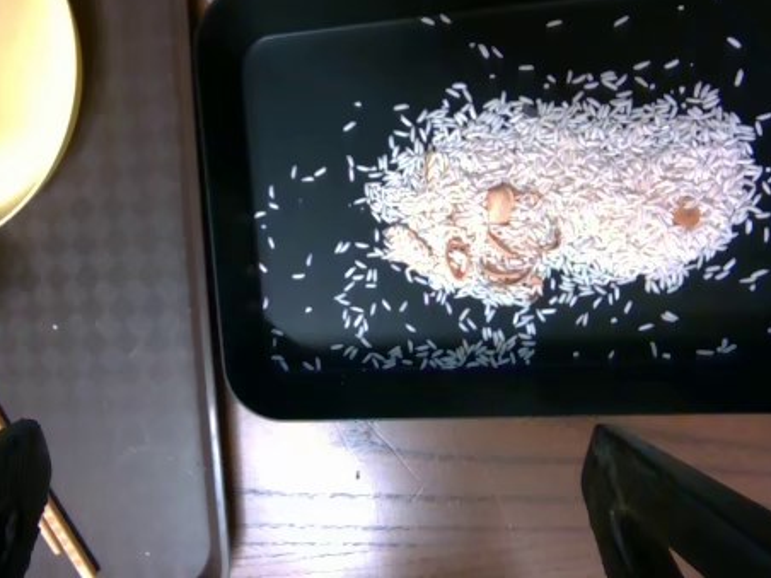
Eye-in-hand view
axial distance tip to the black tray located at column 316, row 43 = 21.0 centimetres
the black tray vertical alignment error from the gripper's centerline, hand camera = up: 6.0 centimetres
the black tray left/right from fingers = right: 0.2 centimetres
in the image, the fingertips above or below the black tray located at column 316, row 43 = below
